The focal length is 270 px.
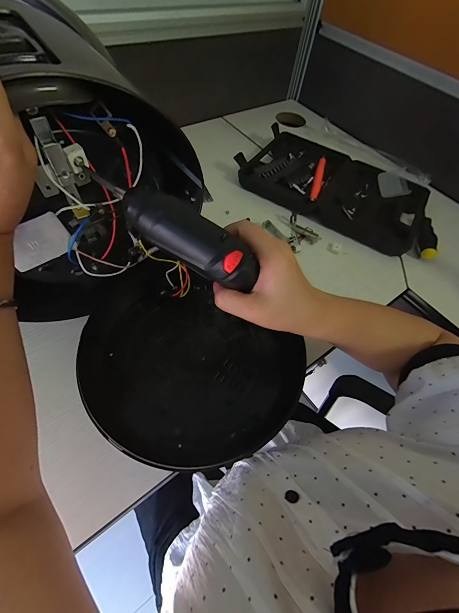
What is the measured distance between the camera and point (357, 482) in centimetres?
21.4

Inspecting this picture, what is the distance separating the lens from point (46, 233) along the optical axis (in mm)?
262

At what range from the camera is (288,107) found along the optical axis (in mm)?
744

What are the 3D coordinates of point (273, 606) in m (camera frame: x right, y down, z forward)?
(0.024, 0.162, 0.148)

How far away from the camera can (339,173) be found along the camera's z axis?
0.562 meters

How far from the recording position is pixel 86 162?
23.4 centimetres

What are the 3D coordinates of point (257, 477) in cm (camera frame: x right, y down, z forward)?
(2.6, 15.7, 25.2)

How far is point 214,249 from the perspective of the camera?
207 millimetres

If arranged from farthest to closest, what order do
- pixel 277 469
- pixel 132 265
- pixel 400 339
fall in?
1. pixel 132 265
2. pixel 400 339
3. pixel 277 469

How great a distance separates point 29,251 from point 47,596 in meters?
0.256

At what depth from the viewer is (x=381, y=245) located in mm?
476

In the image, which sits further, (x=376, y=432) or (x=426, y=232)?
(x=426, y=232)

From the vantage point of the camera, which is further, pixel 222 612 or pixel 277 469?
pixel 277 469

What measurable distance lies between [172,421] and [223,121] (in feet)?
2.278

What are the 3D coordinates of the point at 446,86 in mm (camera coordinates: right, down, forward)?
(401, -405, 505)

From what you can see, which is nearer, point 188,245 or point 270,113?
point 188,245

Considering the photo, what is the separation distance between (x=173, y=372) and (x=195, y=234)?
19.5 centimetres

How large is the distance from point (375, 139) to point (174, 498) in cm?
88.8

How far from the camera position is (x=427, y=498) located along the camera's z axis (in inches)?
7.06

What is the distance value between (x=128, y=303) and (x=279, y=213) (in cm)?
32.0

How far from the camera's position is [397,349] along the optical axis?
30.3 cm

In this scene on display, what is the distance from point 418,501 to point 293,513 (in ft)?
0.293

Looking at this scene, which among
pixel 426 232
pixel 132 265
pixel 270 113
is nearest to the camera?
pixel 132 265
